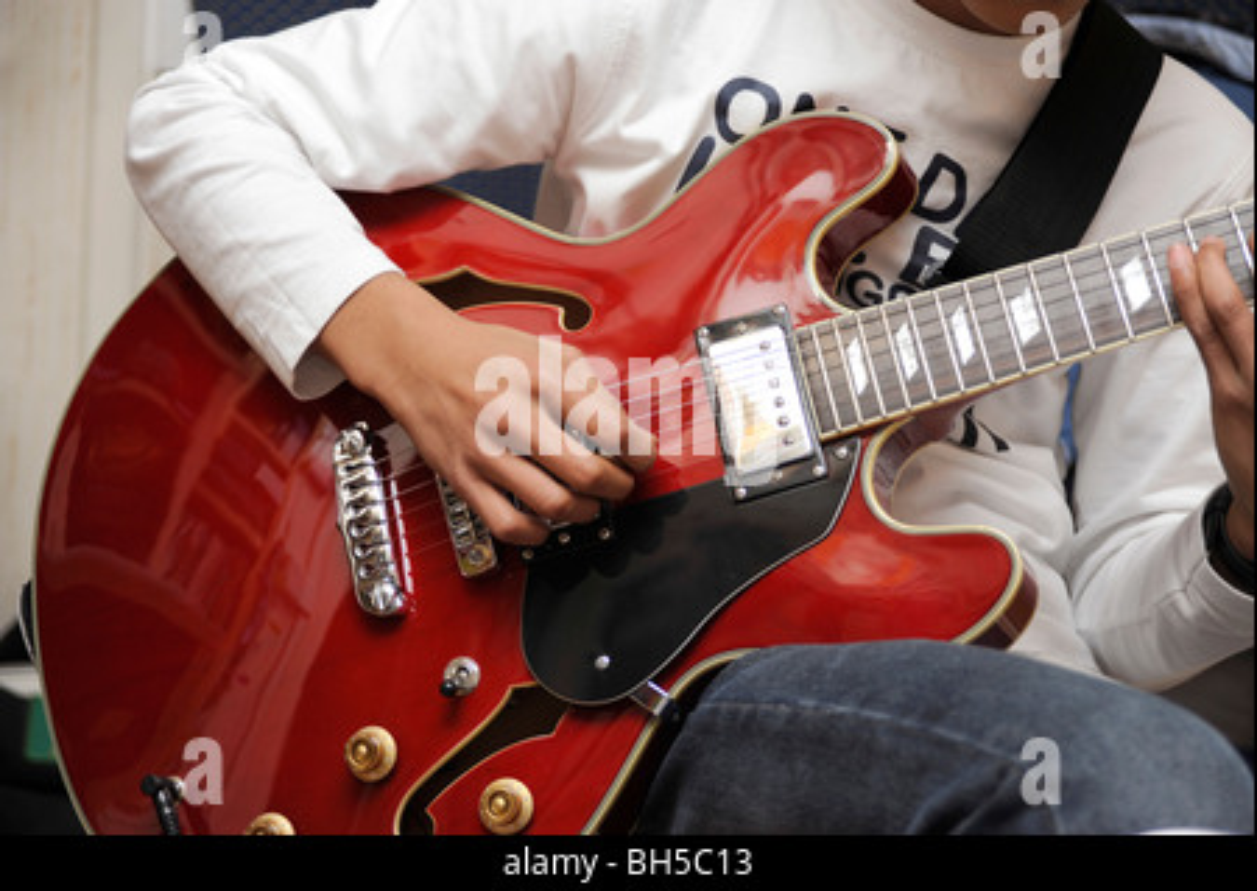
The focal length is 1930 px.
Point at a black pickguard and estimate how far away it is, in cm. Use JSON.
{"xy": [663, 579], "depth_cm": 83.7}
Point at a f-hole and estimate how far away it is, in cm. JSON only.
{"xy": [509, 294], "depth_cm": 89.7}
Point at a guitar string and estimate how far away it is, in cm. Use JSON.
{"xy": [942, 336], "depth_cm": 84.0}
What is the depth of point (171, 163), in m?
0.92
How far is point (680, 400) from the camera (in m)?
0.86
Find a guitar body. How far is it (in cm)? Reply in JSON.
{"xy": [272, 585], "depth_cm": 87.9}
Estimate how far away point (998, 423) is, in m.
0.99
